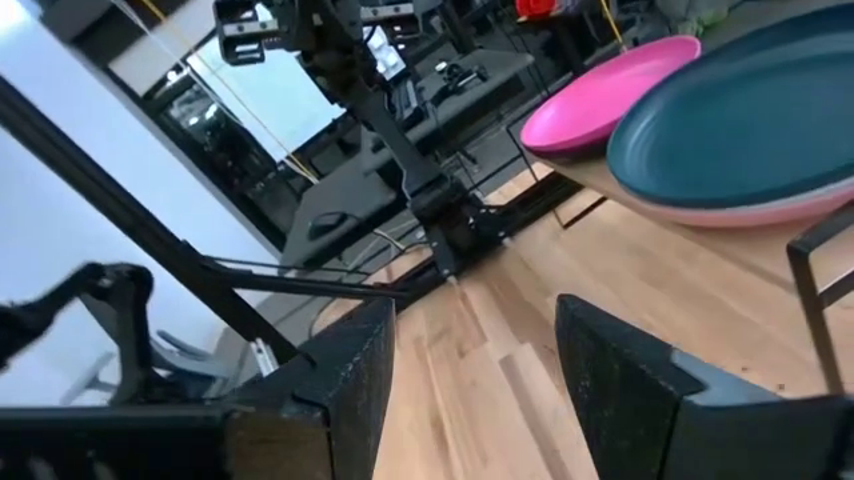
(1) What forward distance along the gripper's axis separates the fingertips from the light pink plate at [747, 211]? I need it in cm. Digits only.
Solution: 14.3
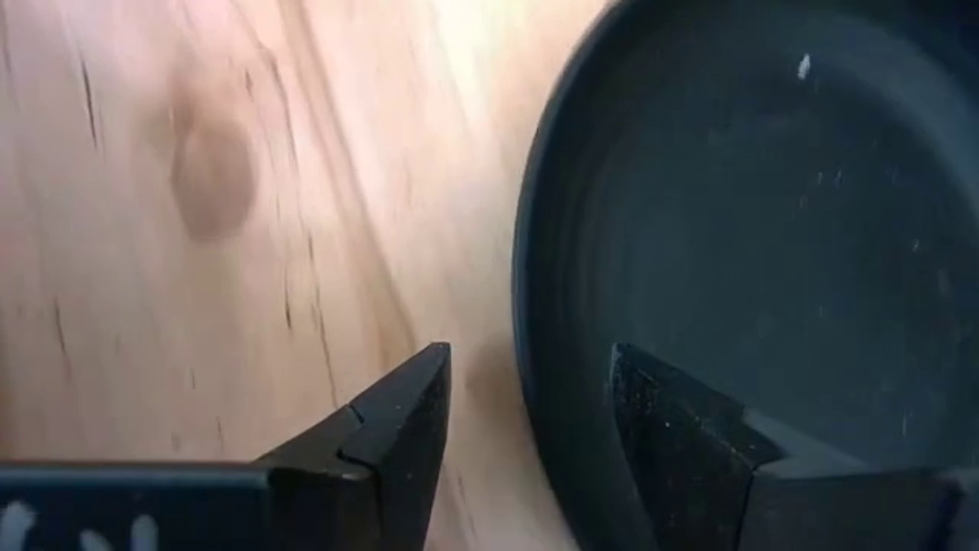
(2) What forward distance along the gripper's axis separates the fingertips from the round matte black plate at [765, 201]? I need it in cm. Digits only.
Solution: 4.1
